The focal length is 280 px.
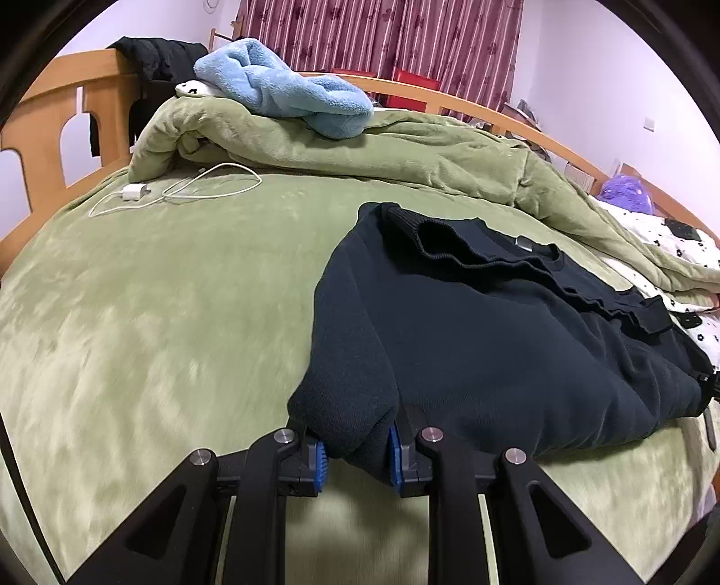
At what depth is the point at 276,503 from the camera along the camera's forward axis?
50 millimetres

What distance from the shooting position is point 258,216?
1.069 ft

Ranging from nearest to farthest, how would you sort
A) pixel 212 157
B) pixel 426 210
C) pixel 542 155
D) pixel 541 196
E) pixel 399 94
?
pixel 426 210 < pixel 212 157 < pixel 541 196 < pixel 399 94 < pixel 542 155

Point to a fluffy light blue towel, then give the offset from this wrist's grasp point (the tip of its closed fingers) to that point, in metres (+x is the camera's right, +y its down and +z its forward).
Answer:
(288, 99), offset (-0.127, -0.436, 0.263)

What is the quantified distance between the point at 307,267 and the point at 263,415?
152mm

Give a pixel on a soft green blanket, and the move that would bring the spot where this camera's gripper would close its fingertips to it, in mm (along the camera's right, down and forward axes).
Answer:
[157,293], offset (-177, -53, 71)

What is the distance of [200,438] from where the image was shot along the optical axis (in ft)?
0.41

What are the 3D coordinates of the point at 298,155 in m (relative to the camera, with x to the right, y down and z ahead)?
(-0.107, -0.296, 0.450)

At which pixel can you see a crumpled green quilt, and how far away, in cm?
[360,148], 48.3 cm

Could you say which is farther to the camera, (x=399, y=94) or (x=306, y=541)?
(x=399, y=94)

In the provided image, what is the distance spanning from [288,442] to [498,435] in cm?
10.6

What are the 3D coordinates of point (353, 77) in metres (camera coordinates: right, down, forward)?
(-0.010, -0.807, 0.693)

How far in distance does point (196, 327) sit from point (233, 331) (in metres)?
0.03

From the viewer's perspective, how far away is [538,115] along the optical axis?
1.43m

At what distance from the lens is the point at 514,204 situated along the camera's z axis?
0.56m

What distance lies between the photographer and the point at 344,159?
46.7 cm

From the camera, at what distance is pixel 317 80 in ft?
1.45

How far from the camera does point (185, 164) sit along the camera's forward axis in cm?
49.9

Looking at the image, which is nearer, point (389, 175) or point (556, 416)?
point (556, 416)

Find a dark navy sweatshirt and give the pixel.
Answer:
[517,342]

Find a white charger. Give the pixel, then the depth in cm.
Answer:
[134,193], 35.9 cm

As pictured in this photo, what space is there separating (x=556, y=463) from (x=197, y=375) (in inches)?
9.89
